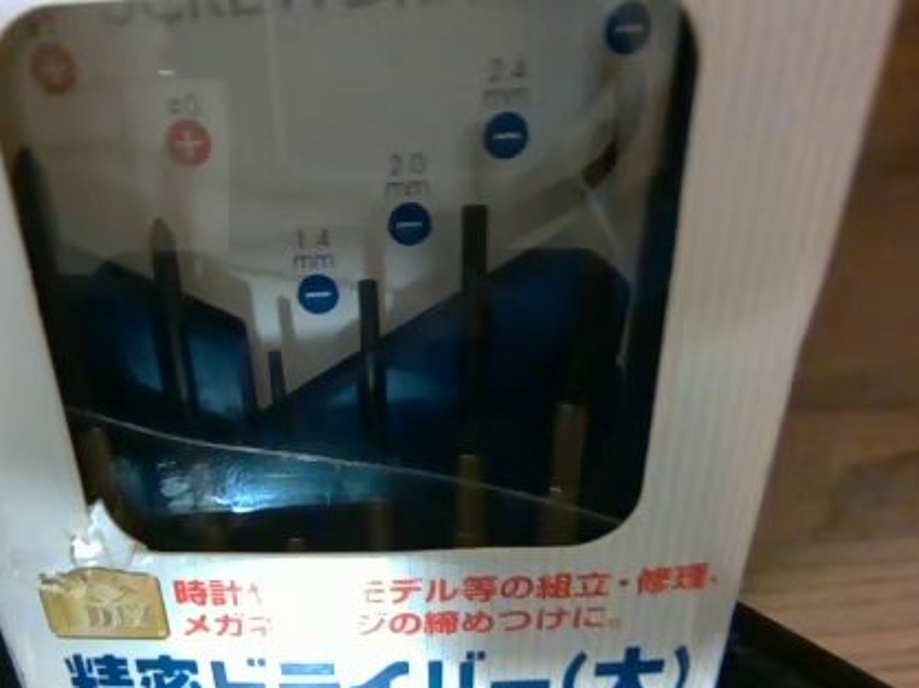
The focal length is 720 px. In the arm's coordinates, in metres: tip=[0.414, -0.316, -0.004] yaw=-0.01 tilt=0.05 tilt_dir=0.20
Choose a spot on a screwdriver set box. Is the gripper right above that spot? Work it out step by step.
Screwdriver set box: pixel (348, 264)
Spot straight below the gripper: (361, 654)
Gap right in the image ≈ -0.002 m
Gap up in the image ≈ 0.053 m
Image right, in the arm's axes = (cos(yaw), sin(yaw)) = (cos(-0.01), sin(-0.01)) = (1.000, -0.010)
Image up, in the arm's axes = (-sin(yaw), cos(yaw)) = (0.010, 1.000)
Move = gap right × image right + gap up × image up = -0.002 × (1.000, -0.010) + 0.053 × (0.010, 1.000) = (-0.001, 0.053) m
Goal = tip + move = (0.414, -0.316) + (-0.001, 0.053) = (0.413, -0.263) m
Length of the move = √((-0.001)² + 0.053²) = 0.053 m
Lined up (within 0.02 m)? 0.053 ≥ 0.02, so no
